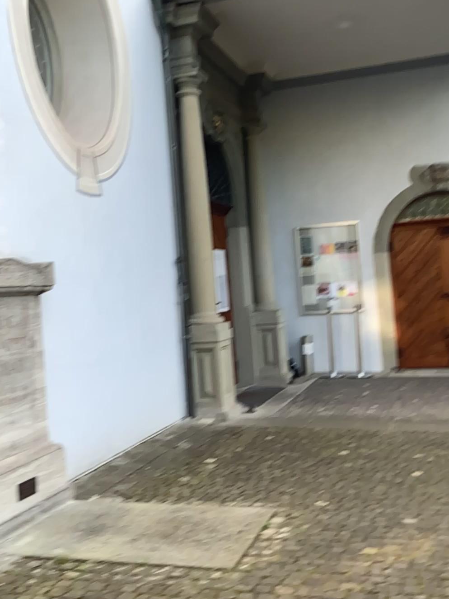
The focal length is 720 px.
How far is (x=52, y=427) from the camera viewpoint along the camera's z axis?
15.0 ft

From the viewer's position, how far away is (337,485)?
4.74 m

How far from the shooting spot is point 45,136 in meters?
4.86

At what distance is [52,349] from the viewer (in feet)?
15.5

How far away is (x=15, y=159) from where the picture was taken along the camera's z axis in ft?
15.1

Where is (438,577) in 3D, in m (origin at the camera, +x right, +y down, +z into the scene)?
(0.96, 1.24, 3.28)

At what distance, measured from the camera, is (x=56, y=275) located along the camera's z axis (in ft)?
16.1

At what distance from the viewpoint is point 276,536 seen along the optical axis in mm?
3926

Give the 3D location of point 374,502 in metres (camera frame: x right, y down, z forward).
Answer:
(0.90, 1.22, 4.37)

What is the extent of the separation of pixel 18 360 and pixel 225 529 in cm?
157

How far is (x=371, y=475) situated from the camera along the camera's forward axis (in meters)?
4.92

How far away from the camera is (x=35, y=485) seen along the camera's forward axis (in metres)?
4.28

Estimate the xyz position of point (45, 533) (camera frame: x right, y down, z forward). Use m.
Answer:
(-1.02, 1.33, 4.20)
